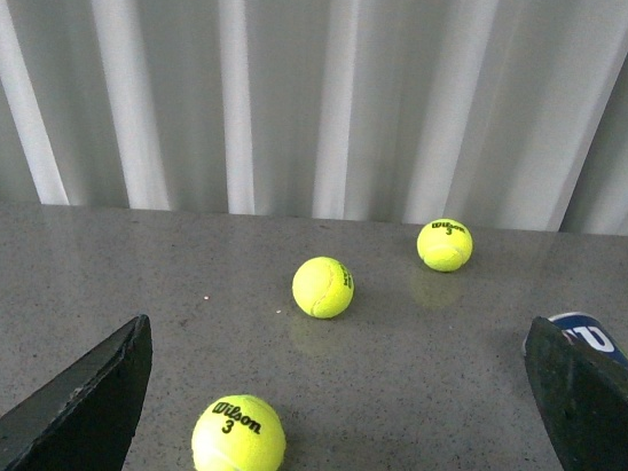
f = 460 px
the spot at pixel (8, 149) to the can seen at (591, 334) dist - 778 mm.
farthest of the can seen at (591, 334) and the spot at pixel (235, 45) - The spot at pixel (235, 45).
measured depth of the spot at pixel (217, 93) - 609 mm.
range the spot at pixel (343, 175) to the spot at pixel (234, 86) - 195 mm.
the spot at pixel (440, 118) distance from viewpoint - 628 mm.
